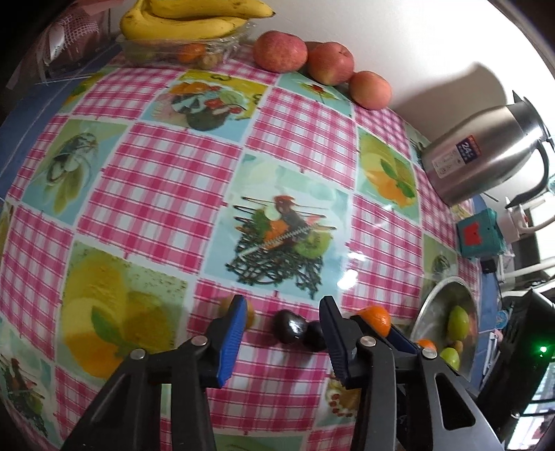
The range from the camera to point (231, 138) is 186 millimetres.
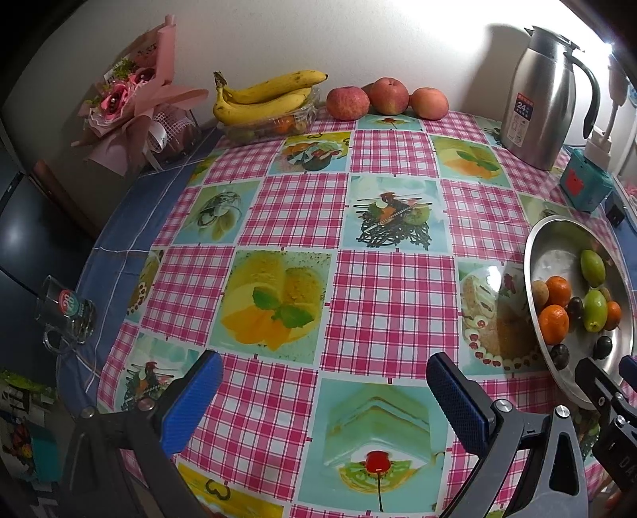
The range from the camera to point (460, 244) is 237 millimetres.
